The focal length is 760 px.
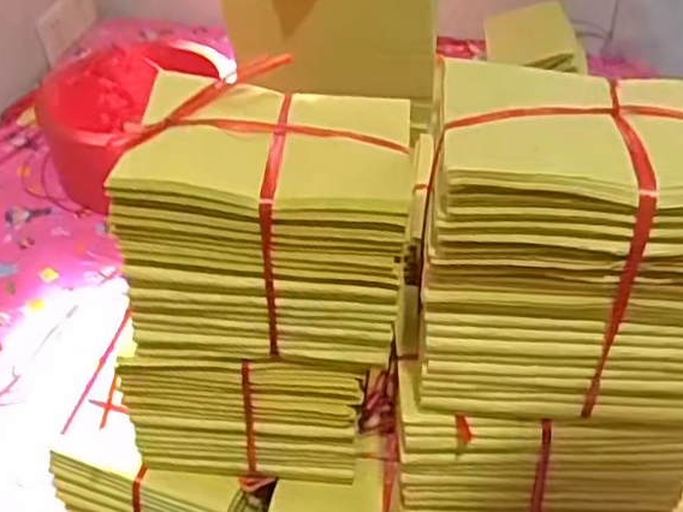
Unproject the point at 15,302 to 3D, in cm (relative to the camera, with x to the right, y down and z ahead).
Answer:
(-39.7, 5.6, 90.3)

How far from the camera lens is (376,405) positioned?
623 millimetres

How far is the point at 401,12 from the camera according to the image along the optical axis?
0.804 m

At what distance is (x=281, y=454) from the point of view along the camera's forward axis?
54.4 centimetres

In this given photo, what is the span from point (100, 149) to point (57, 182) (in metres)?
0.141

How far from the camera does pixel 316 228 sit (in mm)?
407

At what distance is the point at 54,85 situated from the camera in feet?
3.498

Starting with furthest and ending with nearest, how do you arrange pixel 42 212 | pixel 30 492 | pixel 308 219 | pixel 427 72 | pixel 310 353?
pixel 42 212
pixel 427 72
pixel 30 492
pixel 310 353
pixel 308 219

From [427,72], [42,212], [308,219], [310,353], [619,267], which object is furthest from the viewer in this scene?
[42,212]

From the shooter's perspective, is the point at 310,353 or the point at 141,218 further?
the point at 310,353

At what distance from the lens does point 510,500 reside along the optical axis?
46.7 centimetres

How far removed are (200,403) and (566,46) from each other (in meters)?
0.999

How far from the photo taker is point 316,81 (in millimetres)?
924

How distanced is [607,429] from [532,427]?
0.131 feet

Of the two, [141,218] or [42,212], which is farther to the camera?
[42,212]

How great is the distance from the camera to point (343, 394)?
49.5cm

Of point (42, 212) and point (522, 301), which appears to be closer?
point (522, 301)

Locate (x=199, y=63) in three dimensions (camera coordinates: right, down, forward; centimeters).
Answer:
(-21.6, -29.2, 114.0)

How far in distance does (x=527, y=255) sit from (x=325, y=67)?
608 millimetres

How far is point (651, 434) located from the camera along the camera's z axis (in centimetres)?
42.3

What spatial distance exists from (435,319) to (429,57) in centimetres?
55.6

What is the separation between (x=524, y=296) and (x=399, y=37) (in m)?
0.542

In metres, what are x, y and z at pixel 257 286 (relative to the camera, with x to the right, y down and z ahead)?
(-0.049, 0.018, 0.438)
